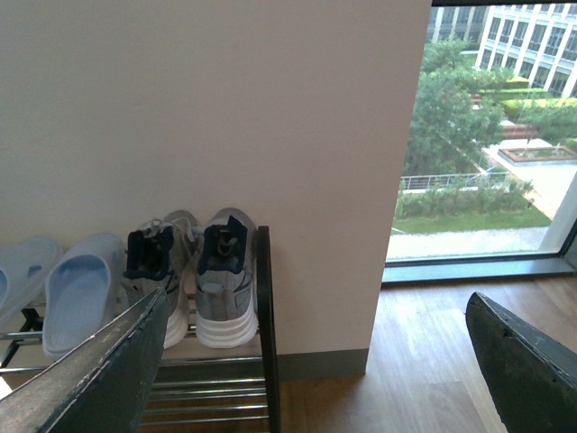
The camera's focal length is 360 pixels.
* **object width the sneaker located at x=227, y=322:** 7.3 cm
